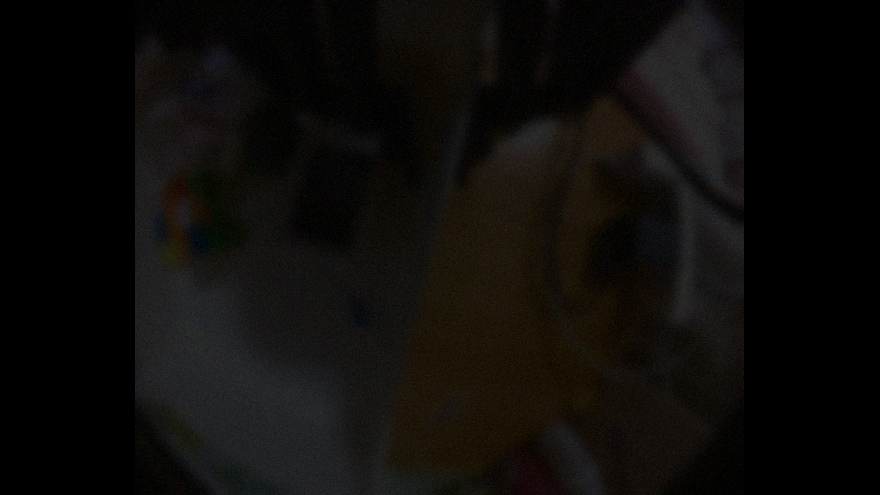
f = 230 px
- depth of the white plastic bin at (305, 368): 30.6 cm.
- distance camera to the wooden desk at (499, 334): 34.7 cm.
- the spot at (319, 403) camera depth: 31.4 cm.
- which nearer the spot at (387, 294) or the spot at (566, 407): The spot at (387, 294).
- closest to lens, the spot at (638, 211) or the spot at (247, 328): The spot at (247, 328).
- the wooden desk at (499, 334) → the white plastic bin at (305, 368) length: 33.4 cm.
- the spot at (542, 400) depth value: 38.0 cm.
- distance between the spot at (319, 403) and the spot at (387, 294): 27.6 cm.
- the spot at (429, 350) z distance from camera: 33.6 cm.
